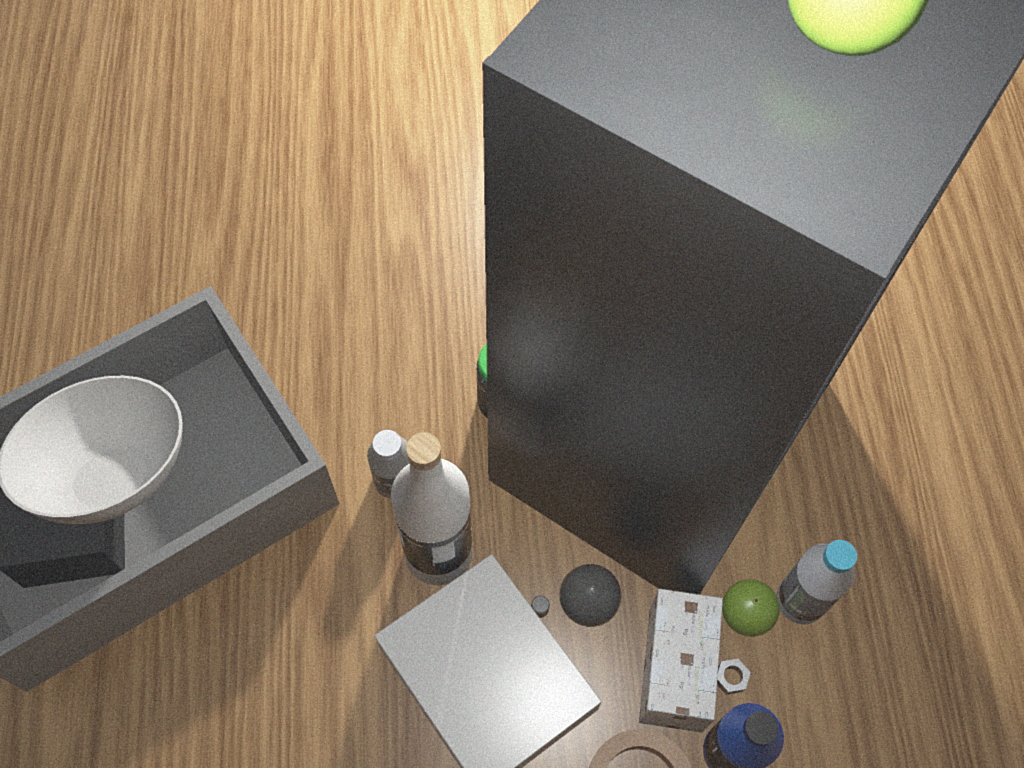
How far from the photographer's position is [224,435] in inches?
52.64

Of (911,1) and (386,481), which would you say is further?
(386,481)

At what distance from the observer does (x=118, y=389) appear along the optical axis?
4.073 feet

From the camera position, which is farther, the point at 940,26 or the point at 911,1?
the point at 940,26

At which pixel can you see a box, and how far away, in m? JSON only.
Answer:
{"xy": [681, 661], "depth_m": 1.155}

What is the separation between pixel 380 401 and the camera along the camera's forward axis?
4.469ft

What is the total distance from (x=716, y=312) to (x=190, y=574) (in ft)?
2.318

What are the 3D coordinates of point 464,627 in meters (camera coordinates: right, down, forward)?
(-0.050, 0.255, 1.197)

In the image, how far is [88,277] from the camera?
143.2 centimetres

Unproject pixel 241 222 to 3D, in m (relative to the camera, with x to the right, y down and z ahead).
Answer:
(-0.347, -0.207, 1.471)

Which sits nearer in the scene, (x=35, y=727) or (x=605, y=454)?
(x=605, y=454)

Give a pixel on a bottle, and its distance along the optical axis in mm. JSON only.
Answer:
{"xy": [744, 738], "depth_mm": 1072}

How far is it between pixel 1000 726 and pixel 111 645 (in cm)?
94.9

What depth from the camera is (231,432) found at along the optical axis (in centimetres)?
133.9

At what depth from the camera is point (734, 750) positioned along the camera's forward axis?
1.084 metres

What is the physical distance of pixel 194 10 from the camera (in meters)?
1.627

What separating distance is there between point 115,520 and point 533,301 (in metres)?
0.610

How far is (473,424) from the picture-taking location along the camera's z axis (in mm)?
1351

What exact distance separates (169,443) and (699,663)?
0.597m
